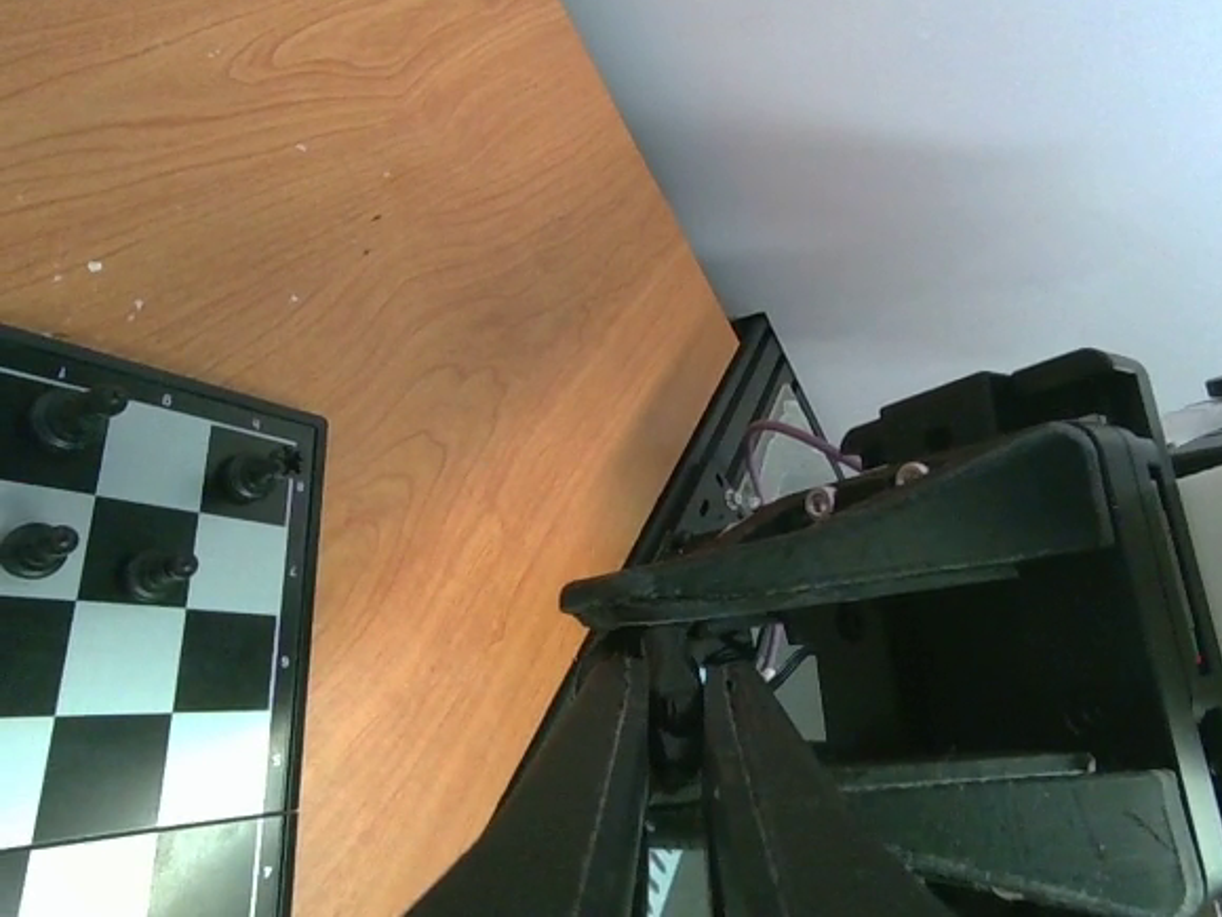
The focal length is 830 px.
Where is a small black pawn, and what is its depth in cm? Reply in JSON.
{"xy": [34, 549], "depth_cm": 22.5}
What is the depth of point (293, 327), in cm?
34.2
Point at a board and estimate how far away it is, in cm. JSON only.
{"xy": [152, 717], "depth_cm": 24.5}
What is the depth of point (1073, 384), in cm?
14.9
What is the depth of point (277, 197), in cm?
35.2
